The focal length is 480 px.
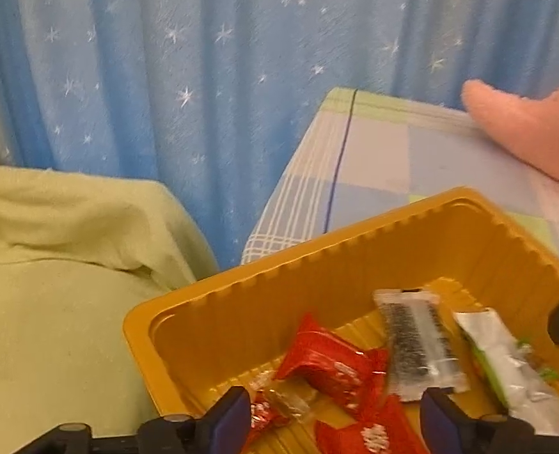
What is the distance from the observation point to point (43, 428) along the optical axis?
0.601 metres

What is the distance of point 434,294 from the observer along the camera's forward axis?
32.8 centimetres

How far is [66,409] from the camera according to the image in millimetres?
629

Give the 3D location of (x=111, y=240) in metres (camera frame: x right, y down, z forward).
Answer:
(-0.302, 0.019, 0.821)

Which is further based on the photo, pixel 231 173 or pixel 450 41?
pixel 231 173

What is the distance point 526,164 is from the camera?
532 mm

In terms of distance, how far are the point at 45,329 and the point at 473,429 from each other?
0.801 m

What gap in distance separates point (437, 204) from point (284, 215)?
0.143 metres

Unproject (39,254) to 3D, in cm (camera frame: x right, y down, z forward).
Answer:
(-48.7, 4.2, 88.1)

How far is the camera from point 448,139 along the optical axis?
1.862 ft

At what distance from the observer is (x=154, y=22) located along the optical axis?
71.1 cm

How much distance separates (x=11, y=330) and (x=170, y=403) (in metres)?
0.690

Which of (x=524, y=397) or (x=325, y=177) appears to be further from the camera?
(x=325, y=177)

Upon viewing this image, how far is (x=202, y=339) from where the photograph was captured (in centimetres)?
27.0

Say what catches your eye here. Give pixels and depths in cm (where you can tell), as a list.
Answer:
- small clear-and-red candy [271,407]
- red candy wrapper [371,444]: 22.7 cm
- orange tray [284,272]: 28.3 cm
- larger red packet [325,366]: 26.8 cm
- star-print blue curtain [284,2]: 67.6 cm

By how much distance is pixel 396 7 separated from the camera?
62.9cm

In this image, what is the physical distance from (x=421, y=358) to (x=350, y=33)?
0.548 meters

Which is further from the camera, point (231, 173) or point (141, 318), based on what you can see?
point (231, 173)
